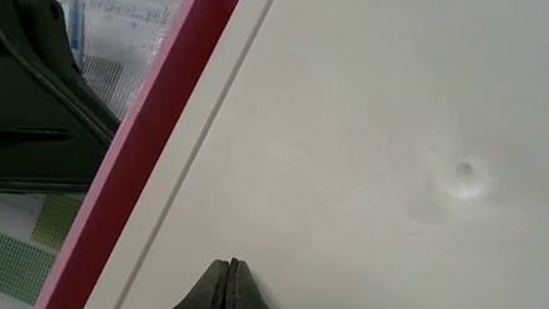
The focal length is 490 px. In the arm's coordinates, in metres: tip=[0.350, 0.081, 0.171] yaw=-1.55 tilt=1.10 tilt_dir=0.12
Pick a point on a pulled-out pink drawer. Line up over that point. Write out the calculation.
Pulled-out pink drawer: pixel (213, 0)
Going straight down, the gripper lands at: (230, 273)
Gap right in the image: about -0.011 m
Gap up in the image: about 0.103 m
Image right, in the arm's axes = (cos(yaw), sin(yaw)) = (cos(-1.55), sin(-1.55)) = (0.021, -1.000)
Image up, in the arm's axes = (-sin(yaw), cos(yaw)) = (1.000, 0.021)
Move = gap right * image right + gap up * image up = -0.011 * (0.021, -1.000) + 0.103 * (1.000, 0.021) = (0.103, 0.013) m
New position = tip + move = (0.350, 0.081) + (0.103, 0.013) = (0.453, 0.094) m
Length of the move = sqrt(0.103^2 + 0.013^2) = 0.104 m
Lined up before moving (within 0.02 m)? 0.104 >= 0.02, so no
